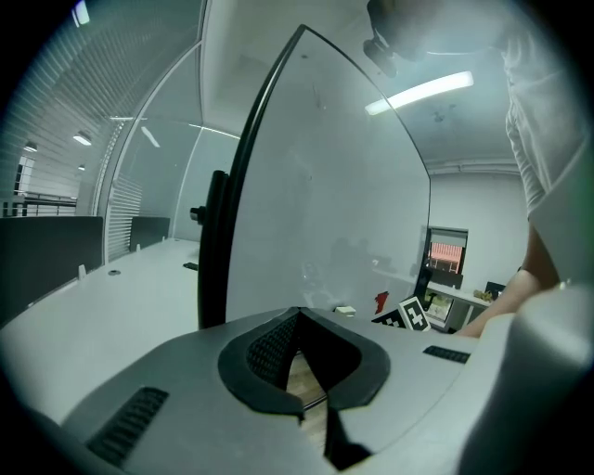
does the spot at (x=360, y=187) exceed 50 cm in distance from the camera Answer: No.
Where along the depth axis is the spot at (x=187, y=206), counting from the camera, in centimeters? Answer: 147.4 cm.
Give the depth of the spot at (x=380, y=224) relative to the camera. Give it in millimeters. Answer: 380 mm.
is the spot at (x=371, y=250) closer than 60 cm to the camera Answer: Yes.
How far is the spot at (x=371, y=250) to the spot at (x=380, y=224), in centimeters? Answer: 8.4 cm.
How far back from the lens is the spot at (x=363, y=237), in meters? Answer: 0.338 m.
